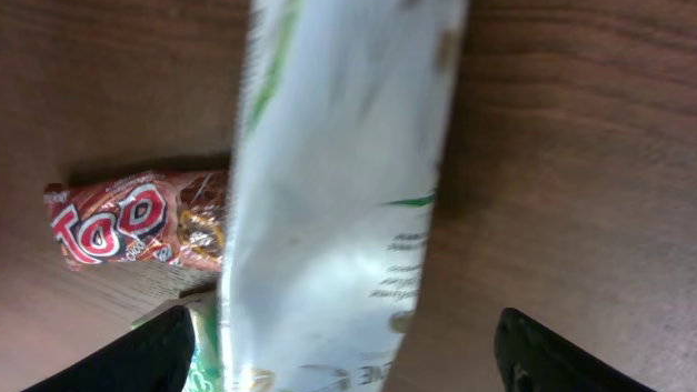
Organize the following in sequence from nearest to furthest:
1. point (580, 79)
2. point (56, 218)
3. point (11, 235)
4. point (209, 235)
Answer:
point (580, 79) < point (209, 235) < point (56, 218) < point (11, 235)

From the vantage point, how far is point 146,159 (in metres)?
0.18

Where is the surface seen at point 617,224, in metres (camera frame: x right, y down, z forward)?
(0.080, 0.009, 0.107)

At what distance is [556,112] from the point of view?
10.5 cm

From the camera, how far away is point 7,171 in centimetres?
23.3

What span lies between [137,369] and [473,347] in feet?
0.37

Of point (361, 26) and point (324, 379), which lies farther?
point (324, 379)

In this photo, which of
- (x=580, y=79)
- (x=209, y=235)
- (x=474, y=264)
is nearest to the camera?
(x=580, y=79)

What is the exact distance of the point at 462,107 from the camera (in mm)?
115

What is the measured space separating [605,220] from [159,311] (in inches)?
8.57

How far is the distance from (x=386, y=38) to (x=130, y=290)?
0.21 metres

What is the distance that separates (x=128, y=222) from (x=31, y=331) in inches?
8.47

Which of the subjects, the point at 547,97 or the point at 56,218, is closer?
the point at 547,97

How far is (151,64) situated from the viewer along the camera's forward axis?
160 mm

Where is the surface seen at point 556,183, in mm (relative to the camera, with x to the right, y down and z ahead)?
(63, -4, 110)

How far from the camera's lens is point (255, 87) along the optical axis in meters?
0.08

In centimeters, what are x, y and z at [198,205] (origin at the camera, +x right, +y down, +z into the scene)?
(-6.3, 0.4, 15.0)

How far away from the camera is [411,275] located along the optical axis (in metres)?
0.11

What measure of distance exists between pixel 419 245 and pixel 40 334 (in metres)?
0.33

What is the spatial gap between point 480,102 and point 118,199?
0.17 metres

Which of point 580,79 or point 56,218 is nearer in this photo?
point 580,79

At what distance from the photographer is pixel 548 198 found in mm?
112

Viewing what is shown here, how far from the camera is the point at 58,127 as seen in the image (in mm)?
199
